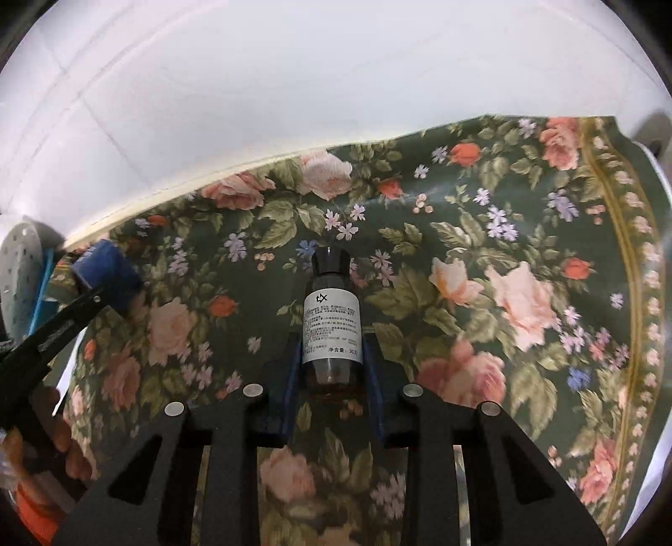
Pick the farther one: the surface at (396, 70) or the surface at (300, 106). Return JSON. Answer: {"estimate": "surface at (300, 106)"}
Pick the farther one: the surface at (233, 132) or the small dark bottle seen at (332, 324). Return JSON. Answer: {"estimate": "surface at (233, 132)"}
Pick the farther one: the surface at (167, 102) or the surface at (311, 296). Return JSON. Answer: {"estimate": "surface at (167, 102)"}
